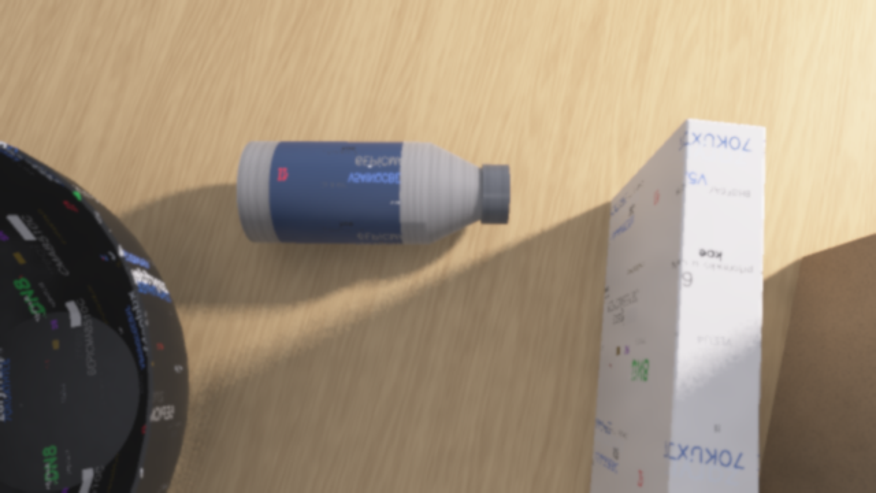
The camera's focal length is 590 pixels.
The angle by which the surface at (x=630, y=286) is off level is 90°.
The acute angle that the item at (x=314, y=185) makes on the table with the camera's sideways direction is 1°.
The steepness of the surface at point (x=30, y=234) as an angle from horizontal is 54°.
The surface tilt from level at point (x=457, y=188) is 28°.
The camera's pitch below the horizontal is 78°.
